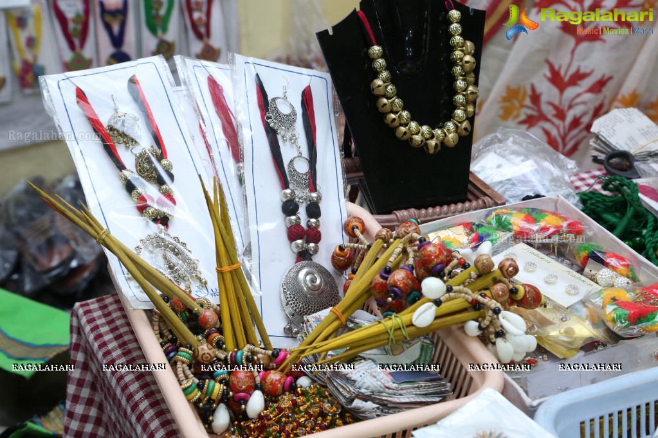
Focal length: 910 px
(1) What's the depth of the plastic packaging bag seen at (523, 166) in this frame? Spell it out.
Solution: one hundred fifteen centimetres
